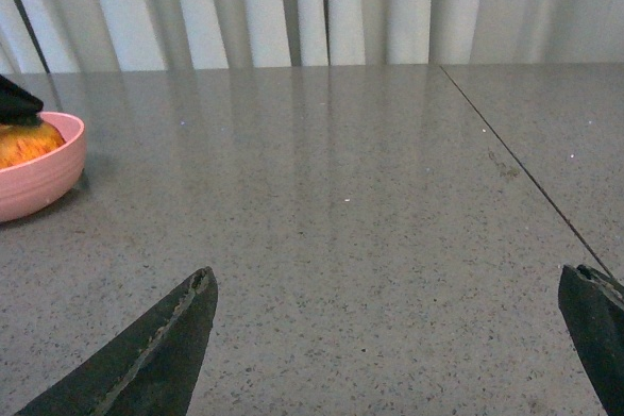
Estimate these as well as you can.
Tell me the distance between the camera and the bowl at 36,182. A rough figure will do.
Approximately 32 centimetres.
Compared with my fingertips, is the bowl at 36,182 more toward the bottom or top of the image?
Top.
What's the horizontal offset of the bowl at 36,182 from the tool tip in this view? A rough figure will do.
24 centimetres left.
